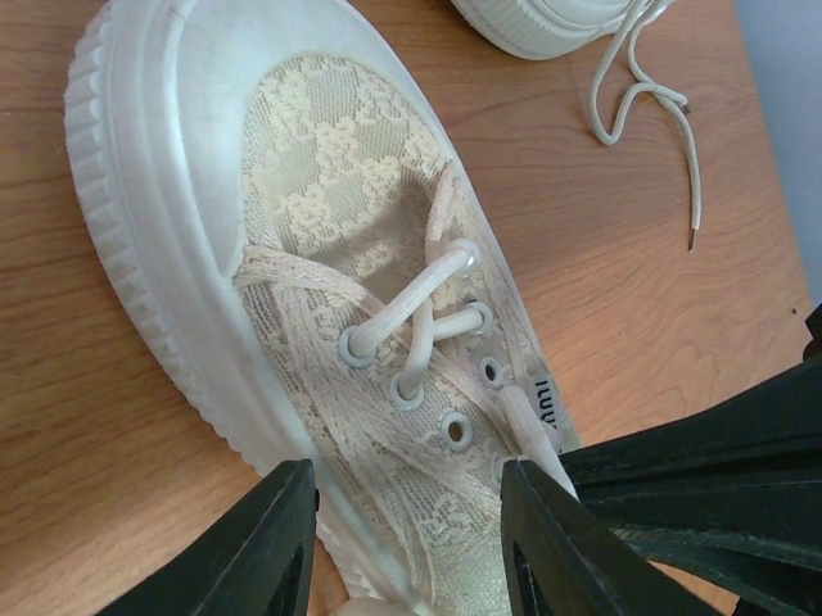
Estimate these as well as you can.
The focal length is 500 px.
The gap from the gripper tips to the shoe at <369, 362> is around 2.7 cm.
